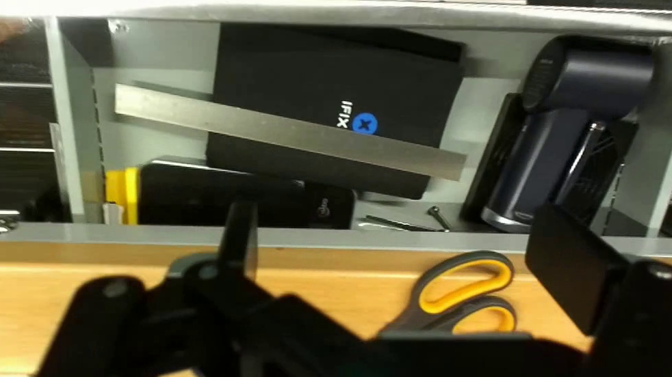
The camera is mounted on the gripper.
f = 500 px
### Note to self: check how much farther the spot at (410,220) is from the camera than the drawer at (288,11).
around 104 mm

### Which is at less depth: the spot at (40,233) or the spot at (435,204)?
the spot at (40,233)

### What distance separates the black flat case at (288,76) from the camera?
around 430 mm

### Range to the steel ruler at (288,132)?
around 445 mm

### How far are the steel ruler at (288,132) and the black flat case at (288,76) from each other?
around 49 mm

### The spot at (57,64) vs the spot at (352,335): is the first one nearer the camera? Yes or no?
no

### Find the depth of the spot at (97,267).
around 336 mm

### Say how far the spot at (435,204) is from the drawer at (288,11).
around 229 mm

